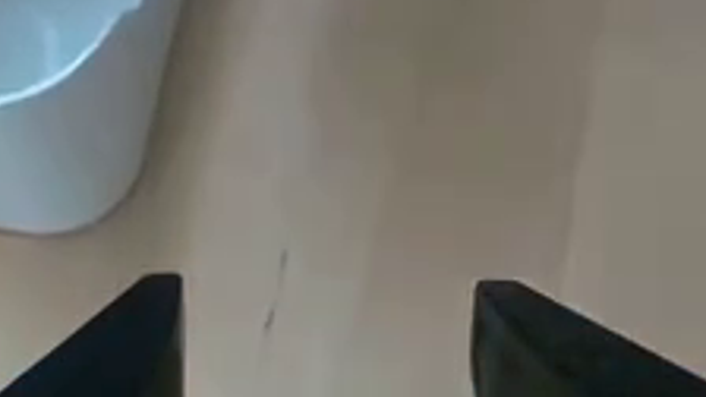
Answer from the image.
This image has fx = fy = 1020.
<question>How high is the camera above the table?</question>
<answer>Approximately 9.5 inches</answer>
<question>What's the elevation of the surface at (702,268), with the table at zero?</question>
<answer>Approximately 0.0 inches</answer>
